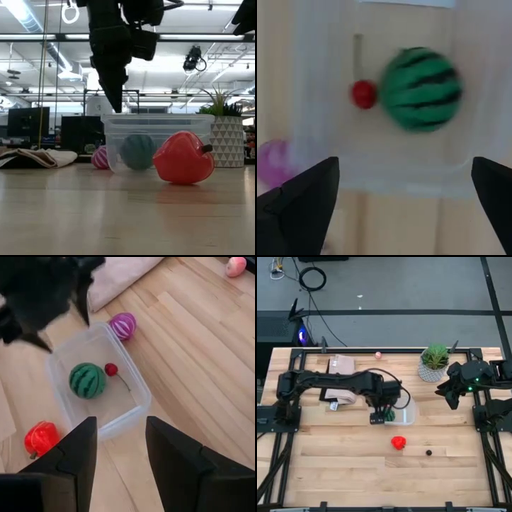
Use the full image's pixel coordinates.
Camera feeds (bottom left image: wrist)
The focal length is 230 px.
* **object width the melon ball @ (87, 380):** 6 centimetres
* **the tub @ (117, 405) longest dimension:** 17 centimetres
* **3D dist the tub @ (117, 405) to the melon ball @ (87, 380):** 7 centimetres
